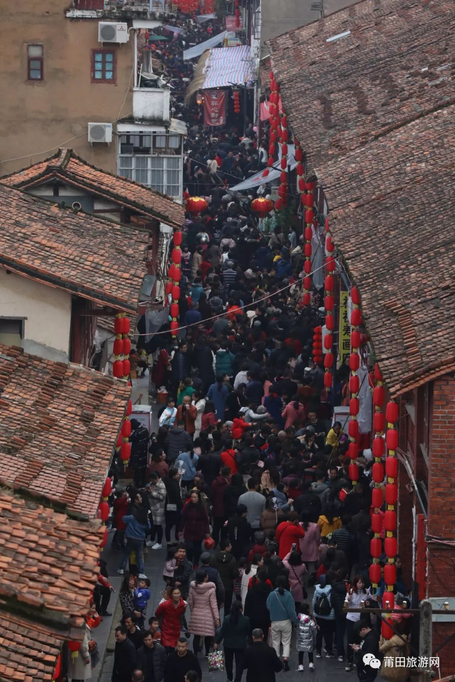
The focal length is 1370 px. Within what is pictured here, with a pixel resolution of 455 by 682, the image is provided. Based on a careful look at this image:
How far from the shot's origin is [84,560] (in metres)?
13.3

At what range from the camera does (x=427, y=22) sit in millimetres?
41688

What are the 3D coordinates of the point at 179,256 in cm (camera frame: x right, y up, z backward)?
(-116, 205, -3334)

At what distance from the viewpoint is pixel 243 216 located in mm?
44344

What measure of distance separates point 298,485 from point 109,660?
5.30 m

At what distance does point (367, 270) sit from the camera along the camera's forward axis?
2380 centimetres

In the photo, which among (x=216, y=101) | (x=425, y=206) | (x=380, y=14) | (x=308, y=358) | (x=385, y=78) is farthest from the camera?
(x=216, y=101)

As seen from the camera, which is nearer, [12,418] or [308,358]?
[12,418]

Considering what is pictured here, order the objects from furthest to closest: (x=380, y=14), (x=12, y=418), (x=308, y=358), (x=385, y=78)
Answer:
(x=380, y=14) > (x=385, y=78) > (x=308, y=358) > (x=12, y=418)

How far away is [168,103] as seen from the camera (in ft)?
131

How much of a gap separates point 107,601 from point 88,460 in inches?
118

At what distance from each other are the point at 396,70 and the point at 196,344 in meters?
12.0

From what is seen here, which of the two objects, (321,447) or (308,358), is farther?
(308,358)

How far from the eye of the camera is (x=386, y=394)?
2389cm

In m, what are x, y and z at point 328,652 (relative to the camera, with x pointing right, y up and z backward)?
(1.48, -4.57, -20.08)

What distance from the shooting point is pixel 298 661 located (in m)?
19.7

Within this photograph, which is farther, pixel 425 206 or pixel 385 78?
pixel 385 78

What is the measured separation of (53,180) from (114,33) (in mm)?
10778

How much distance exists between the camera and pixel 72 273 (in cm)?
2242

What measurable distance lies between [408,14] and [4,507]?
3337cm

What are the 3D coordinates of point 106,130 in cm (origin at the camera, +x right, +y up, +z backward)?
(-342, 597, -3881)

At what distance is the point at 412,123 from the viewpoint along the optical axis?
3113 centimetres

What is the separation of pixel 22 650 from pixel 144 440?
47.1 ft
